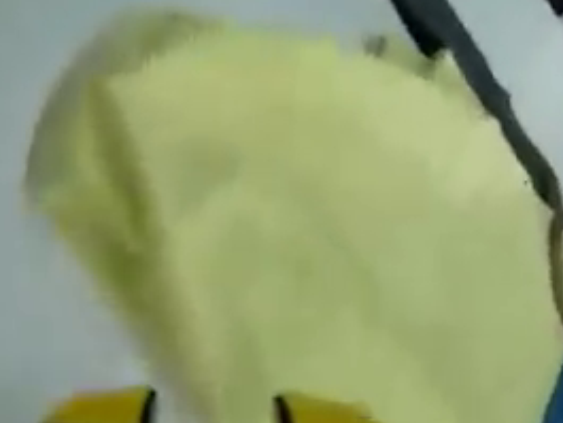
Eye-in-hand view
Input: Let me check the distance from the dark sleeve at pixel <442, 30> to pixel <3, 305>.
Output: Straight-line distance, the dark sleeve at pixel <442, 30> to pixel <3, 305>: 400mm.
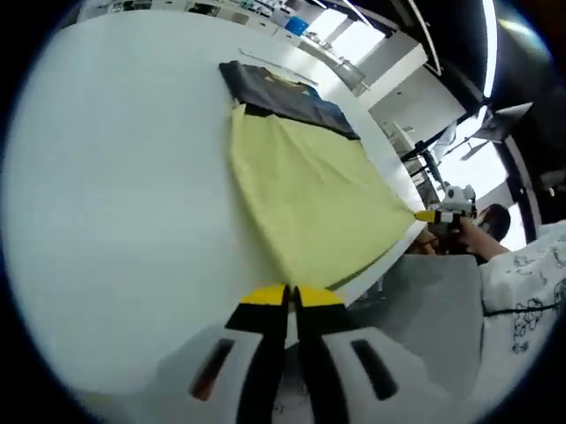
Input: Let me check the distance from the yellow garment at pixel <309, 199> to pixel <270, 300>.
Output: Straight-line distance, the yellow garment at pixel <309, 199> to pixel <270, 300>: 134mm.
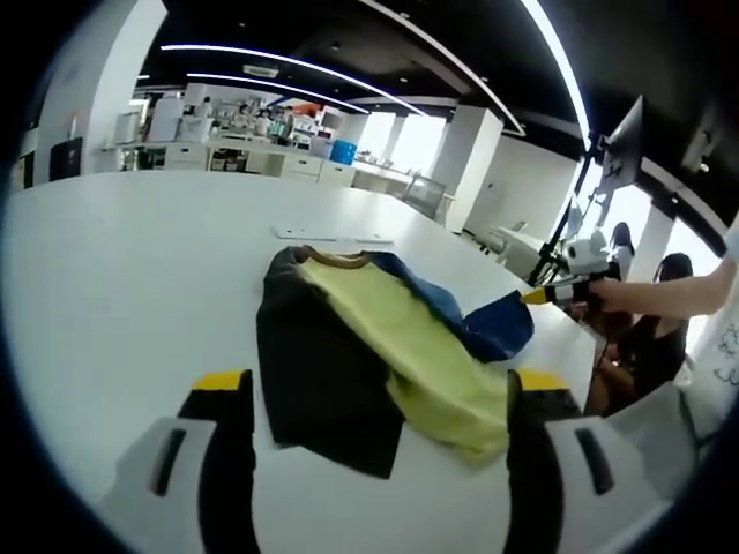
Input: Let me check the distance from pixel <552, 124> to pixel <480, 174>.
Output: Straight-line distance, pixel <552, 124> to pixel <480, 174>: 1841mm.
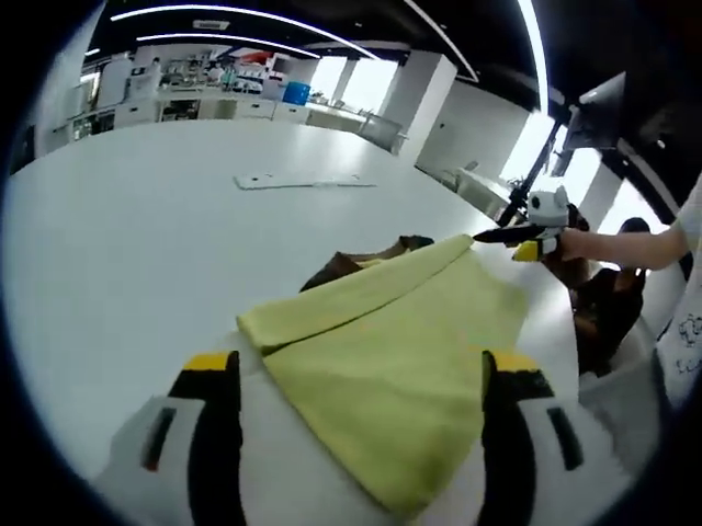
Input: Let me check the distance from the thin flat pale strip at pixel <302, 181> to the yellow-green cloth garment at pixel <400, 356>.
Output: Straight-line distance, the thin flat pale strip at pixel <302, 181> to the yellow-green cloth garment at pixel <400, 356>: 315mm.
